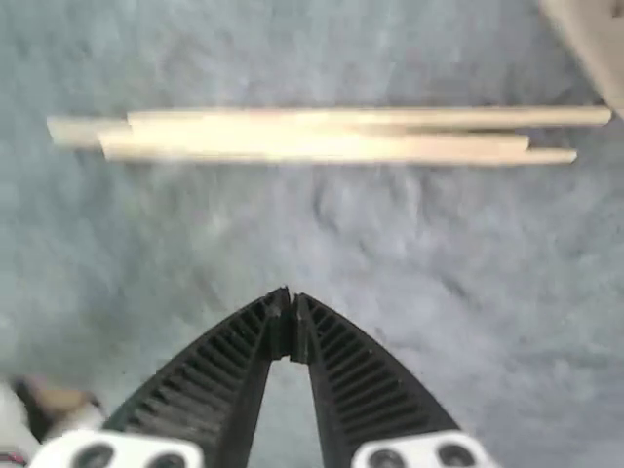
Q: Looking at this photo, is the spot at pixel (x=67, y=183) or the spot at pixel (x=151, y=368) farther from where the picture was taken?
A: spot at pixel (x=151, y=368)
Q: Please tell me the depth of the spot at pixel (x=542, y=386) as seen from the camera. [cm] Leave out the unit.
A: 23.0
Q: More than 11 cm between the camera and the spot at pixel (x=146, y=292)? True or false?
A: True
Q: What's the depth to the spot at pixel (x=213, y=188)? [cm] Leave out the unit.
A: 19.2
